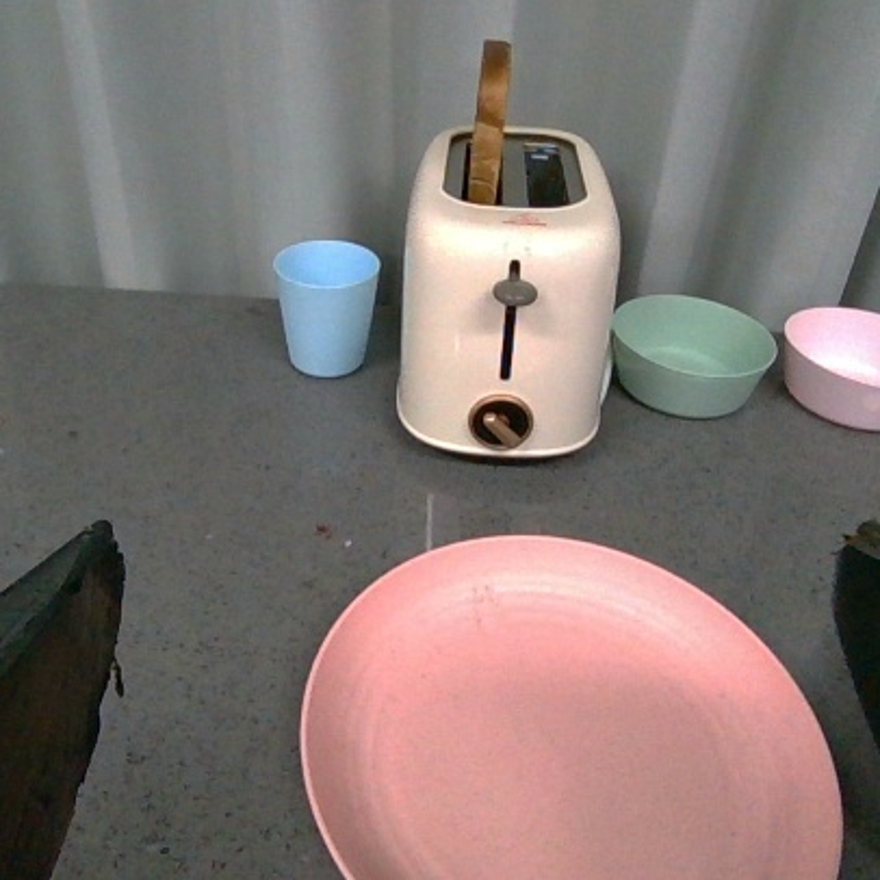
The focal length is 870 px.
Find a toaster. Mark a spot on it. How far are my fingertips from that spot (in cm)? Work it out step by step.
Where the fingertips would meet: at (473, 554), depth ≈ 10.2 cm
Toaster: at (508, 278), depth ≈ 49.0 cm
Forward = object depth - fingertip depth = 49.0 - 10.2 = 38.8 cm
Right of the fingertips ≈ 5.3 cm
Down from the fingertips ≈ -7.4 cm
Straight-line distance = sqrt(forward^2 + right^2 + down^2) = sqrt(38.8^2 + 5.3^2 + (-7.4)^2) = 39.9 cm
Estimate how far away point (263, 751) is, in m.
0.391
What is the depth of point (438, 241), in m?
0.499
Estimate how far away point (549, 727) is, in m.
0.405
